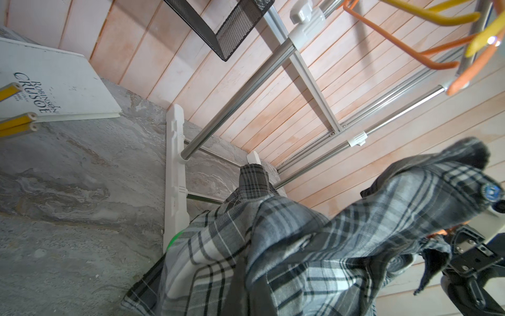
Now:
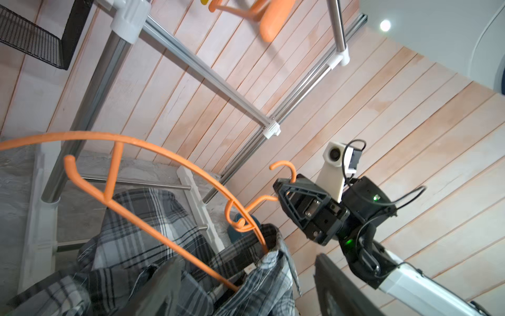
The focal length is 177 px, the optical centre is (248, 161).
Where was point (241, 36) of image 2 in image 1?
[343, 43]
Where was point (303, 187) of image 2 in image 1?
moved
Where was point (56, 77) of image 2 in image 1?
[194, 62]
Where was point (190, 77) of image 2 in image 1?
[285, 75]
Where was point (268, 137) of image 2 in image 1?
[352, 145]
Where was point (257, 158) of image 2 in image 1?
hidden
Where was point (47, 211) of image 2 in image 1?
[181, 165]
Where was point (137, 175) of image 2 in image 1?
[222, 152]
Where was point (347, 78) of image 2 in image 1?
[444, 99]
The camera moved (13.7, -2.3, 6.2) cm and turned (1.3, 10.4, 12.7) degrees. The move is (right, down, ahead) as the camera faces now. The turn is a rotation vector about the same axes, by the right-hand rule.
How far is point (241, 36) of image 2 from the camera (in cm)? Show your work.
Match in image 1: (343, 43)
Lens distortion: small, but non-square pixels can throw off triangulation
Estimated depth ≈ 54.3 cm
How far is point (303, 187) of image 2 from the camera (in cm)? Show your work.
Match in image 1: it moved, so can't triangulate
Estimated depth ≈ 24.4 cm
